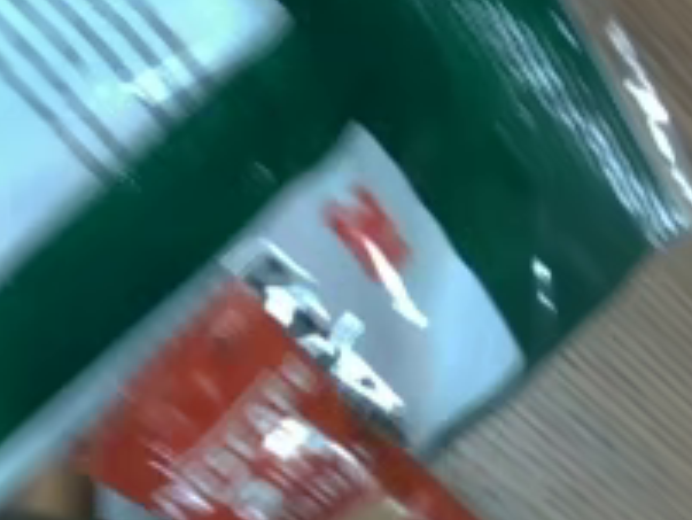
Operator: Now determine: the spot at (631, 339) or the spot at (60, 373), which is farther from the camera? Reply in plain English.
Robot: The spot at (631, 339), by depth.
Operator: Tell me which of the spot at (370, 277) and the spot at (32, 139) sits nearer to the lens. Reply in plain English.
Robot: The spot at (32, 139) is nearer the lens.
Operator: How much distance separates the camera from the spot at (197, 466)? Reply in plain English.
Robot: 15.9cm, roughly.
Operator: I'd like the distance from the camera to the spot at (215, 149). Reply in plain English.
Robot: About 15.0cm.
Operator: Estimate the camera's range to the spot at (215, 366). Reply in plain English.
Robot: It's roughly 15.6cm from the lens.
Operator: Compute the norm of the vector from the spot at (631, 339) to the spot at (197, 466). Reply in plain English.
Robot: It comes to 9.5cm.
